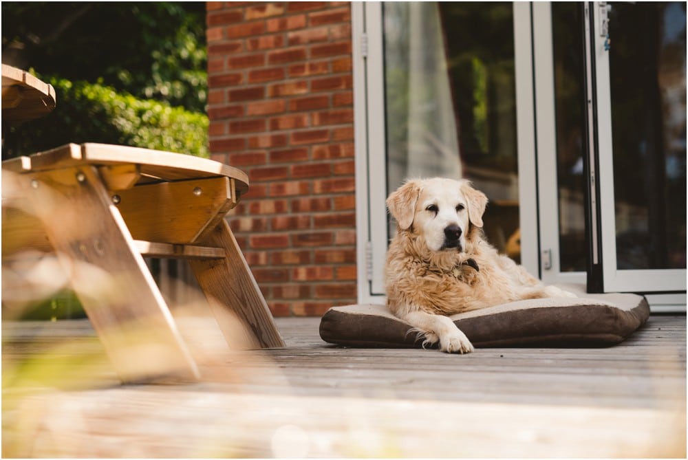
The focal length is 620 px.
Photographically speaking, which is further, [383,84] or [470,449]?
[383,84]

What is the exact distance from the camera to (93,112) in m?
6.88

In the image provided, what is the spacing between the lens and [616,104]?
3600 millimetres

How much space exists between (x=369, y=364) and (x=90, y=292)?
2.60 feet

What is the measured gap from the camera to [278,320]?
4.08 m

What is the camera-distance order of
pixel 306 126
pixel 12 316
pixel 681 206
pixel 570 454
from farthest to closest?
pixel 306 126
pixel 681 206
pixel 12 316
pixel 570 454

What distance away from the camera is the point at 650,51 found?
3676 mm

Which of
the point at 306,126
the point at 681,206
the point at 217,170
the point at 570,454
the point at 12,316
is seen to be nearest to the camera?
the point at 570,454

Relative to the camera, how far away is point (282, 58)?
4.38 meters

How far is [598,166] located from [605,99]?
40cm

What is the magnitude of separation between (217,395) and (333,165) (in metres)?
2.89

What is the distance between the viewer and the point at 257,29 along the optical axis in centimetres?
444

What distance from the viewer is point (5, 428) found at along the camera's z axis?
1.21m

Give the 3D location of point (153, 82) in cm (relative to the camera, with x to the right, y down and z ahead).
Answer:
(-299, -231, 975)

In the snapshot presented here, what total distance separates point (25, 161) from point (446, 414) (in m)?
1.26

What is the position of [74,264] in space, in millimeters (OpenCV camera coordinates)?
(-725, 93, 1677)

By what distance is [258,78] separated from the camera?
4.43 metres

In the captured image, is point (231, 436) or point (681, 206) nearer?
point (231, 436)

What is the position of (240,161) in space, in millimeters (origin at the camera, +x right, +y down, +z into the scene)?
(-741, -488, 4461)

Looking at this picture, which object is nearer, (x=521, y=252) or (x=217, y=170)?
(x=217, y=170)

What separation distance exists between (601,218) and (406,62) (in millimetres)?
1731

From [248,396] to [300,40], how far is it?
3375 millimetres

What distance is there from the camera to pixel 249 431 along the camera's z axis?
1.13 metres
